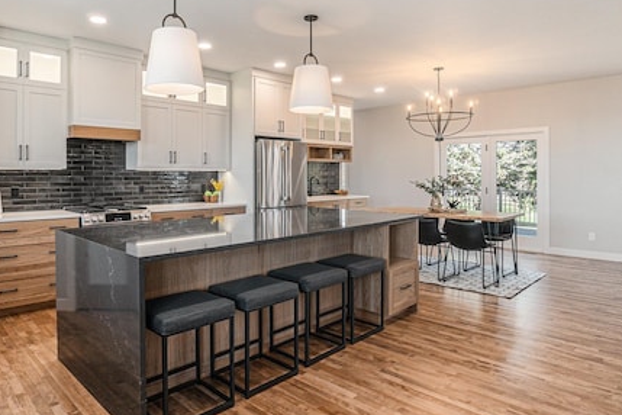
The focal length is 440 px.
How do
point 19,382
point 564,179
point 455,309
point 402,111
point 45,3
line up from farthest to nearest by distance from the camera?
point 402,111 → point 564,179 → point 455,309 → point 45,3 → point 19,382

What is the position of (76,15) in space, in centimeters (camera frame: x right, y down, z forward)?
(-207, -169, 354)

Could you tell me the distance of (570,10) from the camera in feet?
12.3

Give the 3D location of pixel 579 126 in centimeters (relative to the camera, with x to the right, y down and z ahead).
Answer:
(393, -121, 675)

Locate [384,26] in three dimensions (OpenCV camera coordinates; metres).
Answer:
(0.68, -1.70, 4.03)

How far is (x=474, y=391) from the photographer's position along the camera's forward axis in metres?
2.75

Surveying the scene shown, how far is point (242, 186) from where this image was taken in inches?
225

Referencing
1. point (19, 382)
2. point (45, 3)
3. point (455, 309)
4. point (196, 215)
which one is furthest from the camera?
point (196, 215)

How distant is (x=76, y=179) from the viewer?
455 centimetres

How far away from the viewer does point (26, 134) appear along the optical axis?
3.97 metres

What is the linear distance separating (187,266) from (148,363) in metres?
0.59

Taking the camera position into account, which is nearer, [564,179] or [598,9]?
[598,9]

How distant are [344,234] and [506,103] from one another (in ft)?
16.3

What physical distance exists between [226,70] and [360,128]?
4.13m

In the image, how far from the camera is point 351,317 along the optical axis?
11.1 feet

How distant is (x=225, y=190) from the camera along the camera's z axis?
591 cm

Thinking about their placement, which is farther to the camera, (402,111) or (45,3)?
(402,111)

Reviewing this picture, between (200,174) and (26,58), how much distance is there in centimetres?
248

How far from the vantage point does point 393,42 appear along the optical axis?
4.54 meters

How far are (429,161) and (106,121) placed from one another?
5.76m

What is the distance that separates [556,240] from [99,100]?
675 cm

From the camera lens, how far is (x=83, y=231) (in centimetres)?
267
